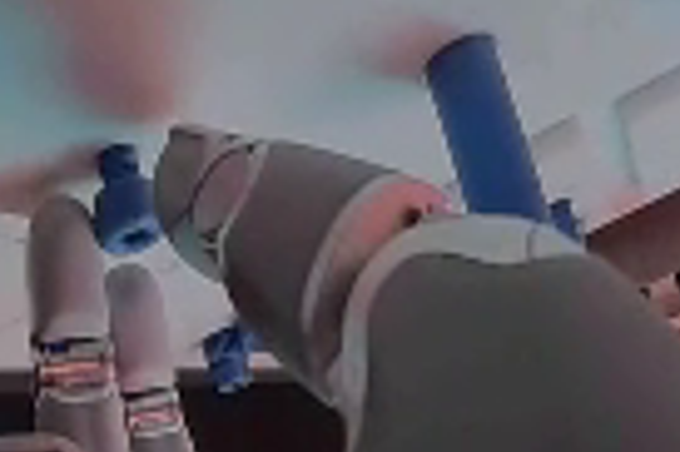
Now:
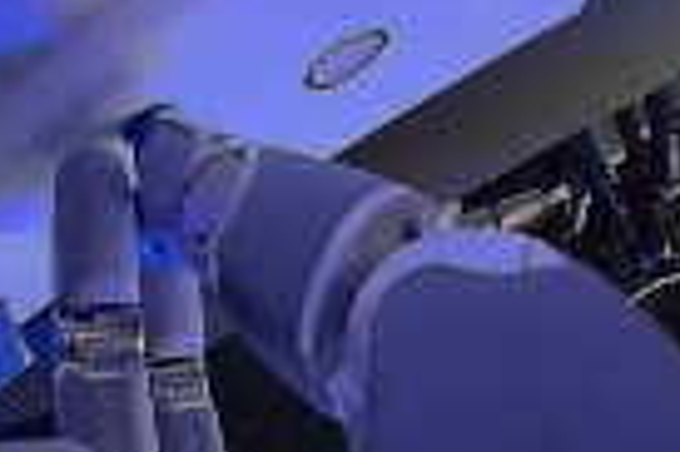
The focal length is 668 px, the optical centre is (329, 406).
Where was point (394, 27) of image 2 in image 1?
out of view
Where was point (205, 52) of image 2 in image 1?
out of view
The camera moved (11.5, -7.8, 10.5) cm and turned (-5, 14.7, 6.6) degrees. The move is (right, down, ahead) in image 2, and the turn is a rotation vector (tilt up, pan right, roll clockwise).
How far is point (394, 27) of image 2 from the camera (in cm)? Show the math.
Match in image 1: out of view, so can't triangulate
Depth by eye ≈ 15.3 cm
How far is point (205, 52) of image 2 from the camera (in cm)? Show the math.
Match in image 1: out of view, so can't triangulate
Depth by eye ≈ 11.7 cm
